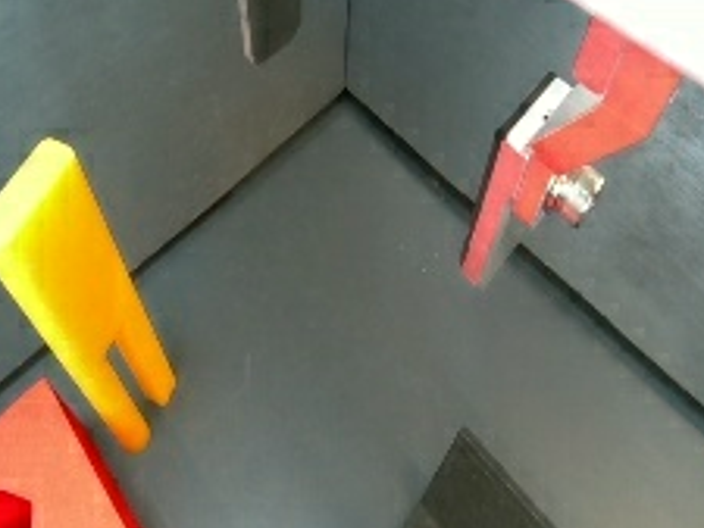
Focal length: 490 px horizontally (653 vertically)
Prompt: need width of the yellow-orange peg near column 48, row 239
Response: Approx. 0.043 m.

